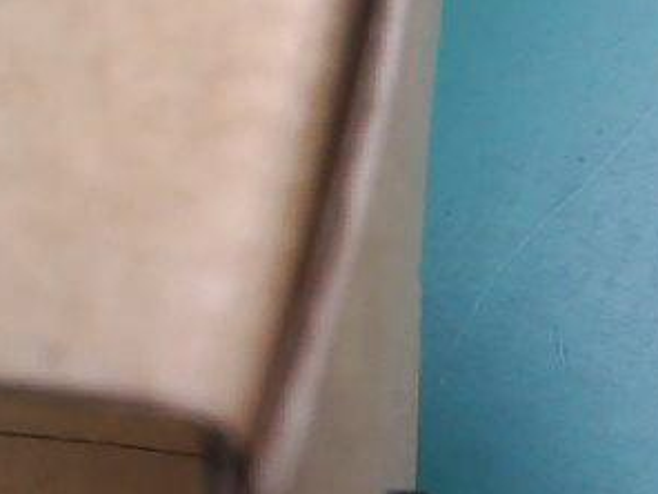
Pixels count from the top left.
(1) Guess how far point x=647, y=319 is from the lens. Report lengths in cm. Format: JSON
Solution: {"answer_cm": 30.1}
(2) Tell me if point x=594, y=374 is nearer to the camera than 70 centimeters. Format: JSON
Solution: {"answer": true}
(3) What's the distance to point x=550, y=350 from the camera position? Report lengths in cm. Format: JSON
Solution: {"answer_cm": 30.5}
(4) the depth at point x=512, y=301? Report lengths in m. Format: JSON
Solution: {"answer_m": 0.312}
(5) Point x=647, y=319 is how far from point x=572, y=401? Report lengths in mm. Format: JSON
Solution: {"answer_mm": 31}
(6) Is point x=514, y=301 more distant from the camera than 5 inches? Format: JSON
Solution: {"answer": true}
